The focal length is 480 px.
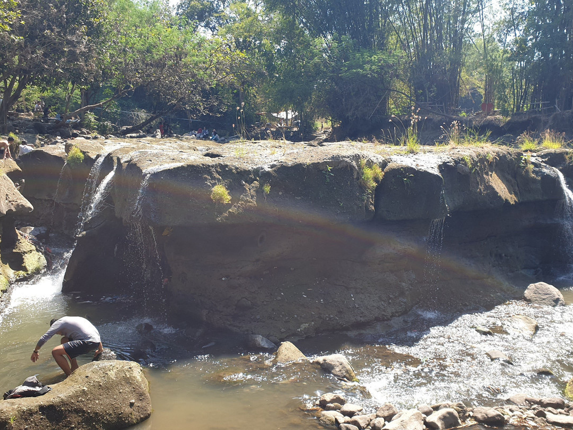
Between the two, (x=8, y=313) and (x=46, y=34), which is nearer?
(x=8, y=313)

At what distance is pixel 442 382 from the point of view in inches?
228

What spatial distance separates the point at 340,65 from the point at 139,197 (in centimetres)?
1710

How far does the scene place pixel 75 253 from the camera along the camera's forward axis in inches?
369

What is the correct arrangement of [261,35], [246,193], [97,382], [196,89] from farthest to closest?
1. [261,35]
2. [196,89]
3. [246,193]
4. [97,382]

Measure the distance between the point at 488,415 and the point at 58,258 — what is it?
31.2 feet

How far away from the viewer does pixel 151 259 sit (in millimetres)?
8350

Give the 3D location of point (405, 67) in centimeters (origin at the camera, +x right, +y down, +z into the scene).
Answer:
(559, -690, 2268)

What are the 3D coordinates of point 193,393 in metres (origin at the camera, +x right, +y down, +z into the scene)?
(-1.04, 1.98, 5.37)

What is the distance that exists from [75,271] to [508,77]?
20.0 meters

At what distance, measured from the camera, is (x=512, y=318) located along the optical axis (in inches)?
307

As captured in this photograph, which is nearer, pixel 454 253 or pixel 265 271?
pixel 265 271

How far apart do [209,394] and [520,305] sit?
236 inches

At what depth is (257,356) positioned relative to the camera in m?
6.43

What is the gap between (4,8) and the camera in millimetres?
12129

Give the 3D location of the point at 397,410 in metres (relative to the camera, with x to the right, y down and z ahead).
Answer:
(1.13, 1.98, 4.91)

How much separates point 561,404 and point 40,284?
9023 millimetres

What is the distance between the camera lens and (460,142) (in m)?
10.5

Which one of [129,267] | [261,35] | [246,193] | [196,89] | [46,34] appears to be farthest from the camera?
[261,35]

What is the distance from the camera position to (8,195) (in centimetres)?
941

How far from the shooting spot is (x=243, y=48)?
25.5 m

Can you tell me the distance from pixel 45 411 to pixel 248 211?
3.60m

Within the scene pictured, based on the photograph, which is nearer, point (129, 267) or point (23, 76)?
point (129, 267)
